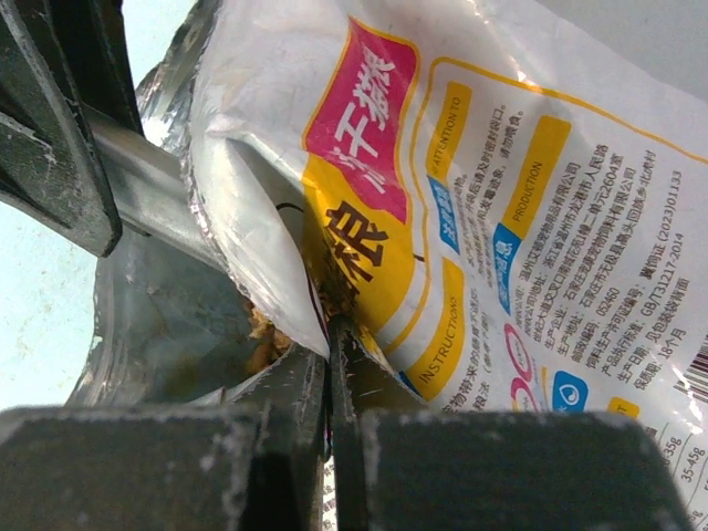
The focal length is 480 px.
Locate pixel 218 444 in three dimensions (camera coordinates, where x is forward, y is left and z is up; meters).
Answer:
(0.032, 0.009, -0.012)

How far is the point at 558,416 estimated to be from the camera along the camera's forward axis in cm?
3.5

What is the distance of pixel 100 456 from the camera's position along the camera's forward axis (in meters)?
0.031

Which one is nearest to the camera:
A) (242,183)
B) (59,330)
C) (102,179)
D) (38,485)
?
(38,485)

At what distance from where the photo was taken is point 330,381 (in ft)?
0.312

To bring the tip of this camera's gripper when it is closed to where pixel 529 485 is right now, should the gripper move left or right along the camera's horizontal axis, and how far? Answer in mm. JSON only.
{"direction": "right", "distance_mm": 20}

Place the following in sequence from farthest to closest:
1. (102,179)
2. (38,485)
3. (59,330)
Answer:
1. (59,330)
2. (102,179)
3. (38,485)

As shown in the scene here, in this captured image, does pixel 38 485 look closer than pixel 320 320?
Yes

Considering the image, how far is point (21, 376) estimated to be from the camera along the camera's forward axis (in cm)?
32.7

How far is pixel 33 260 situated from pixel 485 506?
0.375 meters

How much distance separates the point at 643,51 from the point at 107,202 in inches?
12.03

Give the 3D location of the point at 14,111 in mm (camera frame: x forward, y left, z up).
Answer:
(131, 98, 44)

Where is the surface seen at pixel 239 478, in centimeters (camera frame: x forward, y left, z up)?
(3.2, 0.8, -1.5)

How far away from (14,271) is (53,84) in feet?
0.850

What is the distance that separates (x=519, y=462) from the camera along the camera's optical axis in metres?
0.032

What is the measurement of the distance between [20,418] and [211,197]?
0.265ft

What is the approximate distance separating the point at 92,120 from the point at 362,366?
0.120 metres

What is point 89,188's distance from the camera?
13.8 centimetres

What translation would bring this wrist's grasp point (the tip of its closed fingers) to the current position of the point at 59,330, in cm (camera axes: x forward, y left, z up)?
(17.4, 19.9, -2.8)

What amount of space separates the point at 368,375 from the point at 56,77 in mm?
118

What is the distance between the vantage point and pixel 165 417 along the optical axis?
0.034m

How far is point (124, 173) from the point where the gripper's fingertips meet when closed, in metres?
0.082

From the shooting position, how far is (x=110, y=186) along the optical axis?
143mm

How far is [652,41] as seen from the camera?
0.942ft

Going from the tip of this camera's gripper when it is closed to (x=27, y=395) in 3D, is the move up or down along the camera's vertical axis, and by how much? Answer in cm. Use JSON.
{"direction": "down", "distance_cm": 7.5}

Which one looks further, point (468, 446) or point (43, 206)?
point (43, 206)

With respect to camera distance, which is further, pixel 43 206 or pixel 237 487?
pixel 43 206
